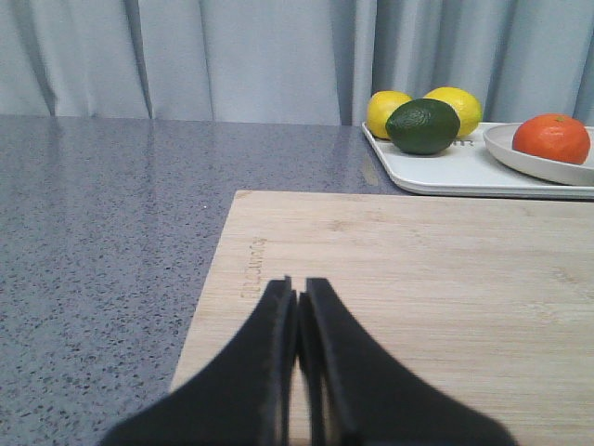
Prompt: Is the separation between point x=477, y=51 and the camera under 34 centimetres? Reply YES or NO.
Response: NO

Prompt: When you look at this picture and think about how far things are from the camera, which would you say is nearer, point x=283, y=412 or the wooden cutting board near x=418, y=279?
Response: point x=283, y=412

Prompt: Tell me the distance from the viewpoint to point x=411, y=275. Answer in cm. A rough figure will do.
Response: 27

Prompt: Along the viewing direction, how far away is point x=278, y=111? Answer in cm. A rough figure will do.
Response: 69

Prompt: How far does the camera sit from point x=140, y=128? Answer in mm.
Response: 633

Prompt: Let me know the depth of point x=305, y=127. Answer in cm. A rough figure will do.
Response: 67

